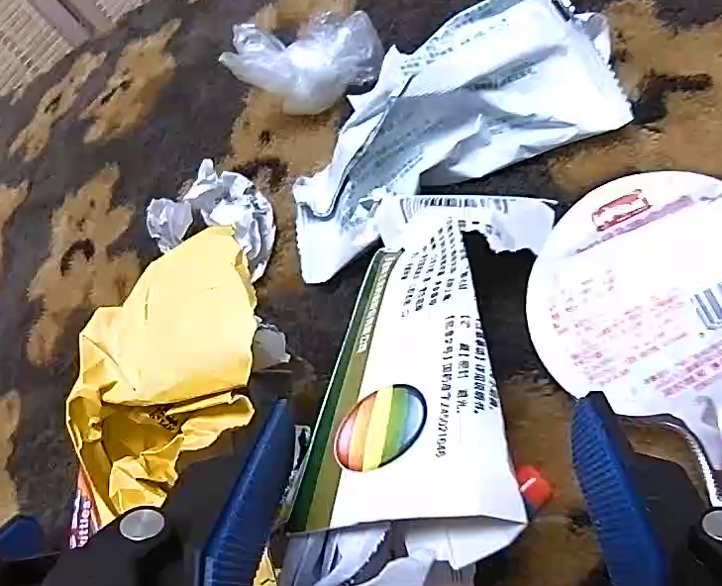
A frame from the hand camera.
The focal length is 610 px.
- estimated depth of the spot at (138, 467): 12.8 cm
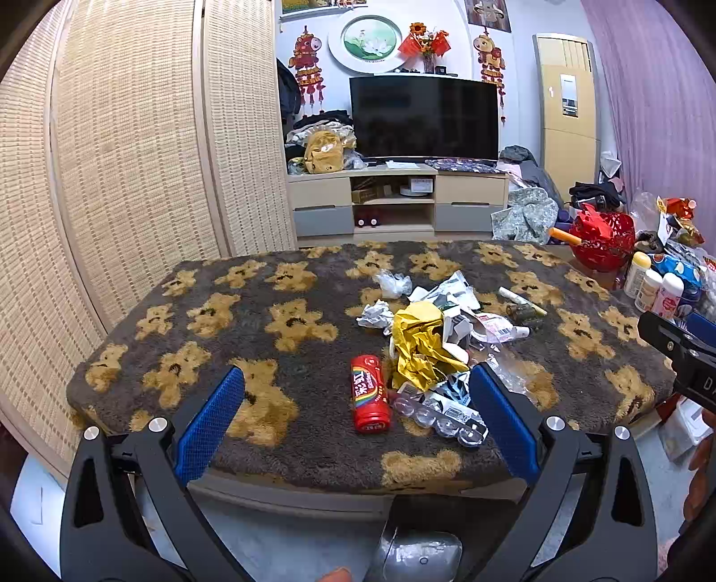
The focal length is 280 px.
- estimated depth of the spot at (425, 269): 54.5 cm
